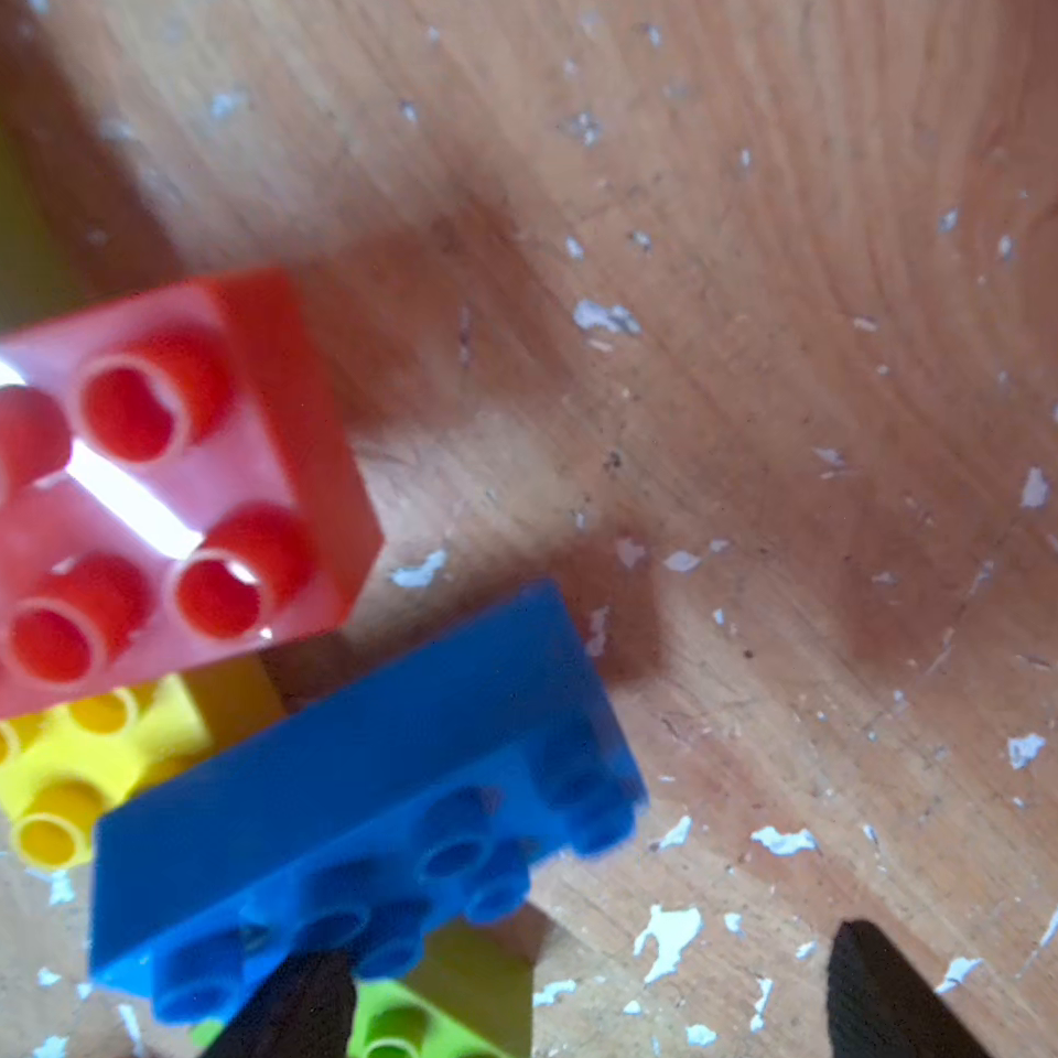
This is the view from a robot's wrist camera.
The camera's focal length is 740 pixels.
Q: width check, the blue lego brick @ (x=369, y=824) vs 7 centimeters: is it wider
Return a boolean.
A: false
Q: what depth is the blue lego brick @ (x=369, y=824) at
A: 0.089 meters
